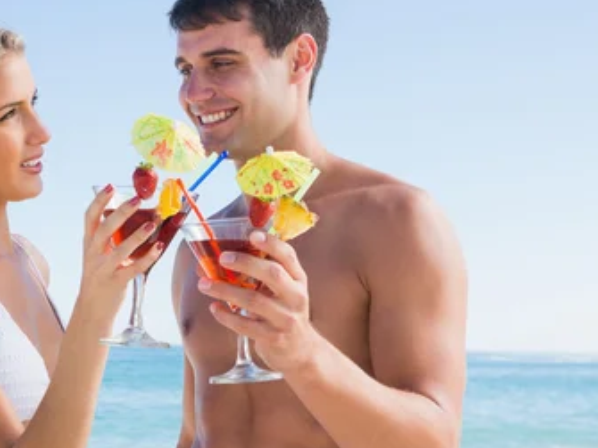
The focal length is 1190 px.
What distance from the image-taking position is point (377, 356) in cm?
263

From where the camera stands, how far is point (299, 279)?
80.8 inches

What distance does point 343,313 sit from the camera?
277cm

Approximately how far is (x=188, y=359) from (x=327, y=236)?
580mm

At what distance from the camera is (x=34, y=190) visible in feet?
10.3

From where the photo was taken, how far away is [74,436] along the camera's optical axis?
264 centimetres

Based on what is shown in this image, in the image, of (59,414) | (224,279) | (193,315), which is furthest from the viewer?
(193,315)

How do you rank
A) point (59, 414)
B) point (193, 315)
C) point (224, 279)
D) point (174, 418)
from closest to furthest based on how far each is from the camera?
point (224, 279) → point (59, 414) → point (193, 315) → point (174, 418)

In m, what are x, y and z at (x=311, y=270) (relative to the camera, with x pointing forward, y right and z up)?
(2.86, 0.03, -0.11)

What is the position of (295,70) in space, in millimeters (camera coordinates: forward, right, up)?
(3173, -10, 406)

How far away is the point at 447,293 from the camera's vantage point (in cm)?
262

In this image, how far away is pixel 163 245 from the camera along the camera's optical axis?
102 inches

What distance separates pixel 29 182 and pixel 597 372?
1265 inches

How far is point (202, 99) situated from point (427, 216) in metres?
0.67

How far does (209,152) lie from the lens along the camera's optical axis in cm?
302

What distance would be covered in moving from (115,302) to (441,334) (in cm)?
73

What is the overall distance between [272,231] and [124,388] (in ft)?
68.4

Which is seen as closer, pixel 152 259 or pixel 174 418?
pixel 152 259

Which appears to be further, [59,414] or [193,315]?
[193,315]

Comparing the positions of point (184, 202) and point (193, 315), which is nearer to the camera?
point (184, 202)

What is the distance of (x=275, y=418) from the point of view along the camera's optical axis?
2823mm

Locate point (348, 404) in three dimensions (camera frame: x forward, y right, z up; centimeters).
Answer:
(221, 9, -34)

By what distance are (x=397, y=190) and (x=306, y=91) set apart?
54 centimetres
